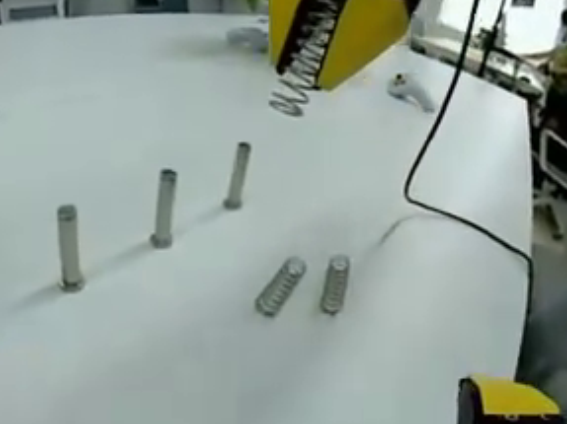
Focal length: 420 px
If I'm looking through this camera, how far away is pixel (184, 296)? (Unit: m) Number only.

0.259

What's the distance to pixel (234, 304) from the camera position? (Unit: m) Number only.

0.265

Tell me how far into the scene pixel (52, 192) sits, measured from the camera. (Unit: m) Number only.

0.312

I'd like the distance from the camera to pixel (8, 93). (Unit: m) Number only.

0.461

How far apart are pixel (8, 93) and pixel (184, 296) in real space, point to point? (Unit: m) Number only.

0.426

